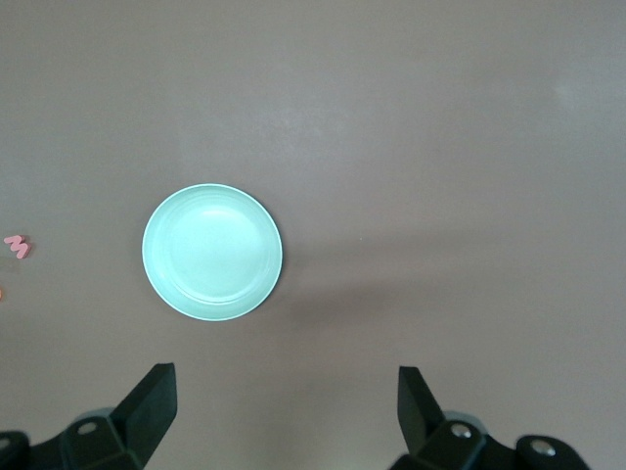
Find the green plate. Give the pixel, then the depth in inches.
<212, 251>, 22.0 inches
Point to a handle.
No handle in view.
